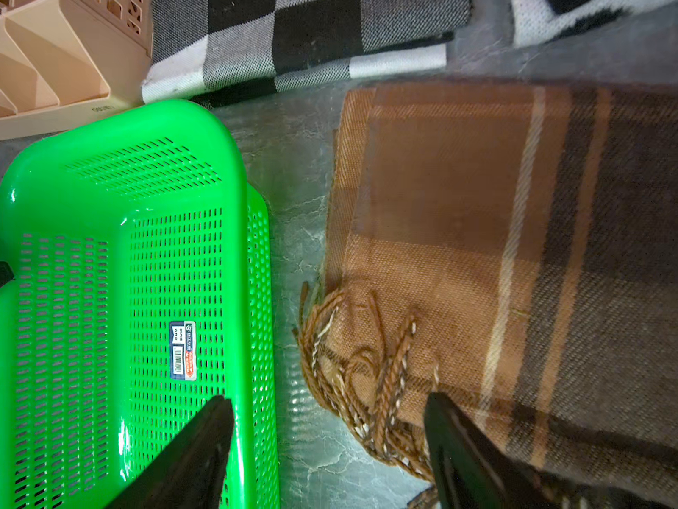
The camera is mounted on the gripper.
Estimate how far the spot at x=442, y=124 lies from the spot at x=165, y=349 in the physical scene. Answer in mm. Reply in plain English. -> It comes to 322 mm.
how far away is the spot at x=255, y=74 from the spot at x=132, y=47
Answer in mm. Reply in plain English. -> 165 mm or so.
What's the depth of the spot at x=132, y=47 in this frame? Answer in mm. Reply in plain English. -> It's about 297 mm away.
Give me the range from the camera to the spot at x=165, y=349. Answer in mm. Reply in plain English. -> Depth: 291 mm.
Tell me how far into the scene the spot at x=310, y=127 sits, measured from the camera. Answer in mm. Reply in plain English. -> About 262 mm.
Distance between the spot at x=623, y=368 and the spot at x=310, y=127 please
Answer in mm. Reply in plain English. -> It comes to 268 mm.
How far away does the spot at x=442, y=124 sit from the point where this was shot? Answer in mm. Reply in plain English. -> I'd say 199 mm.
